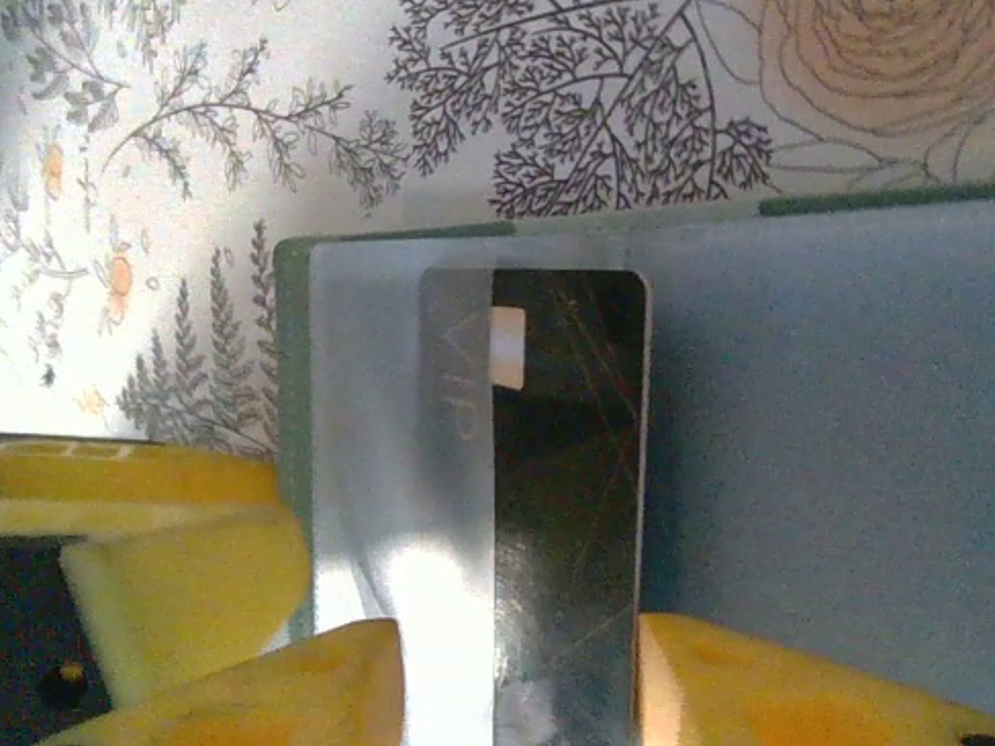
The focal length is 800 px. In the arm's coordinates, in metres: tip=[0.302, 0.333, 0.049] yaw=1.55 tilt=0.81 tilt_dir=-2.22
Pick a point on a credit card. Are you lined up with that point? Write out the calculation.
Credit card: at (566, 479)
Spot straight below the gripper: (616, 612)
Offset right in the image: about -0.006 m
Offset up in the image: about 0.018 m
Image right, in the arm's axes = (cos(yaw), sin(yaw)) = (cos(1.55), sin(1.55)) = (0.021, 1.000)
Image up, in the arm's axes = (-sin(yaw), cos(yaw)) = (-1.000, 0.021)
Move = offset right * image right + offset up * image up = -0.006 * (0.021, 1.000) + 0.018 * (-1.000, 0.021) = (-0.018, -0.006) m
New position = tip + move = (0.302, 0.333) + (-0.018, -0.006) = (0.284, 0.327) m
Length of the move = sqrt((-0.018)^2 + (-0.006)^2) = 0.019 m
Lined up (within 0.02 m)? 0.019 < 0.02, so yes
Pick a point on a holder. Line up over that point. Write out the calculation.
Holder: at (873, 395)
Spot straight below the gripper: (616, 612)
Offset right in the image: about 0.031 m
Offset up in the image: about 0.030 m
Image right, in the arm's axes = (cos(yaw), sin(yaw)) = (cos(1.55), sin(1.55)) = (0.021, 1.000)
Image up, in the arm's axes = (-sin(yaw), cos(yaw)) = (-1.000, 0.021)
Move = offset right * image right + offset up * image up = 0.031 * (0.021, 1.000) + 0.030 * (-1.000, 0.021) = (-0.029, 0.032) m
New position = tip + move = (0.302, 0.333) + (-0.029, 0.032) = (0.273, 0.365) m
Length of the move = sqrt((-0.029)^2 + 0.032^2) = 0.043 m
Already lined up (within 0.02 m)? 0.043 >= 0.02, so no
